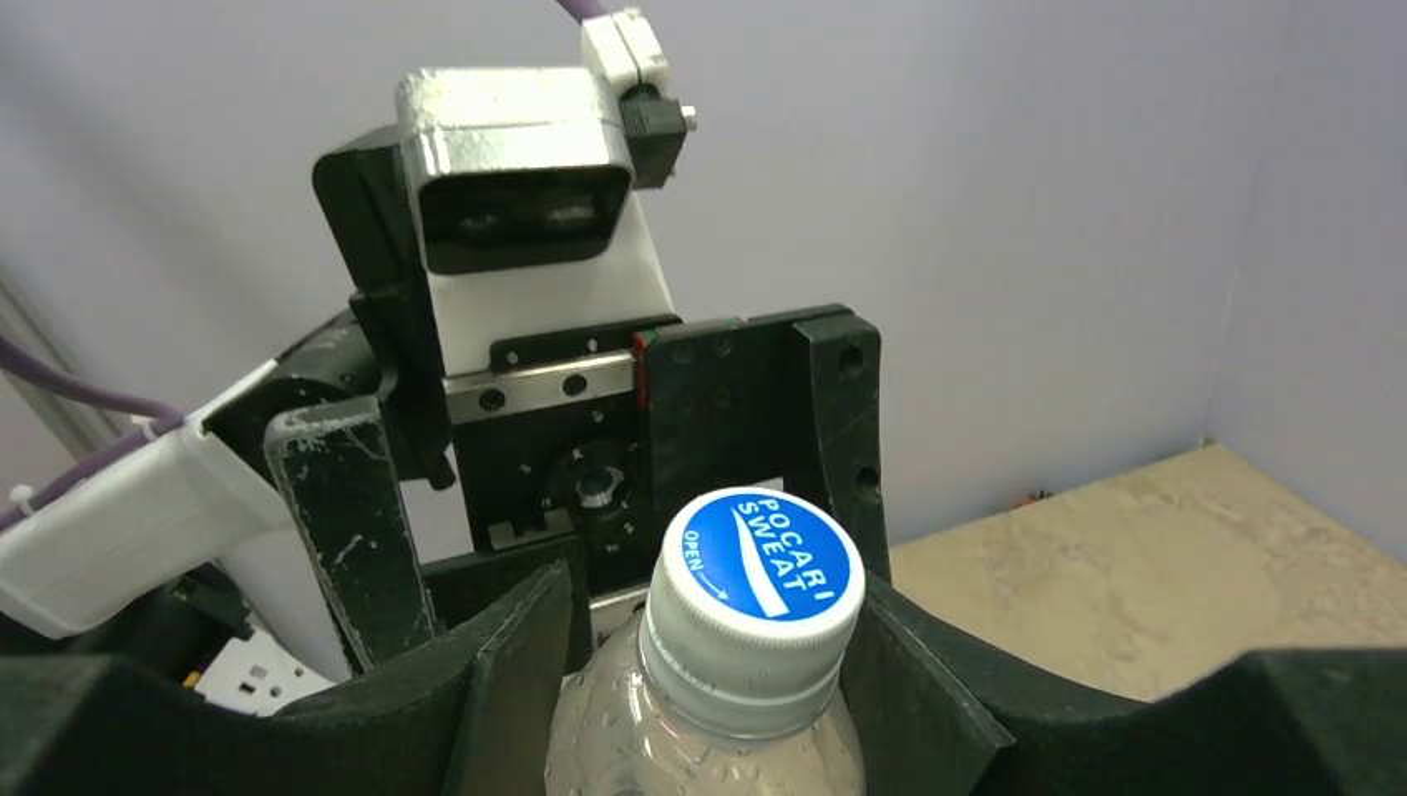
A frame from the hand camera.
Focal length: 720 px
**Question:** For my lab report, what is the width of the white cap? Roughly is fine.
**Answer:** about 28 mm

